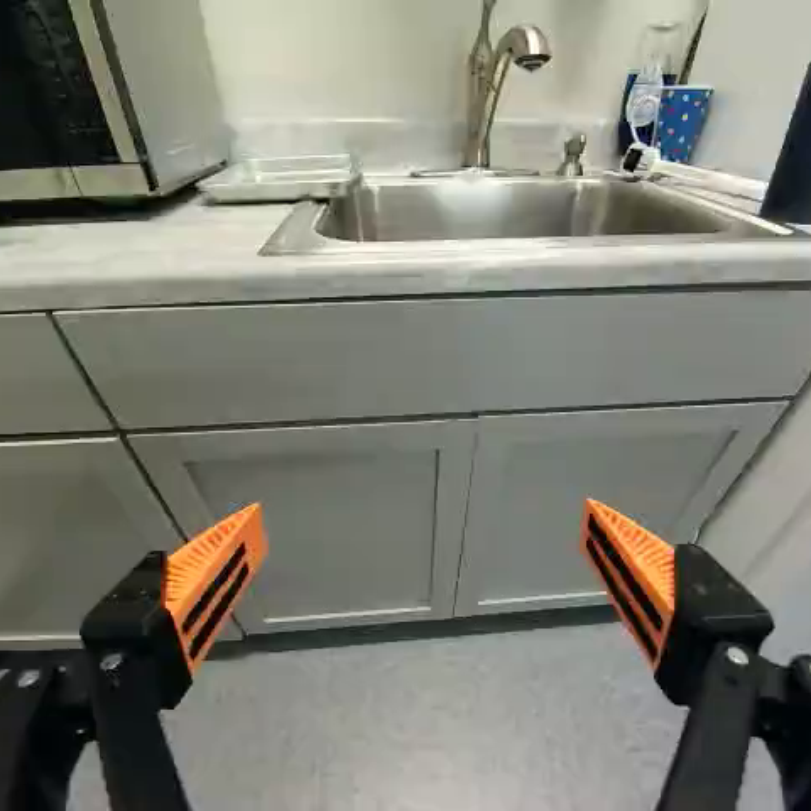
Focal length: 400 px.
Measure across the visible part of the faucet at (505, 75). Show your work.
Real size ≈ 24.1 cm
Edge pixels: (463, 151), (534, 26)
Apparent size = √((534 − 463)² + (151 − 26)²) = 144 px
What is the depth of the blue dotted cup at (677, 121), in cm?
70.9
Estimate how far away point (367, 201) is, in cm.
76.7
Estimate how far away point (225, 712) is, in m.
0.786
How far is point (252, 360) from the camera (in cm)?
44.8
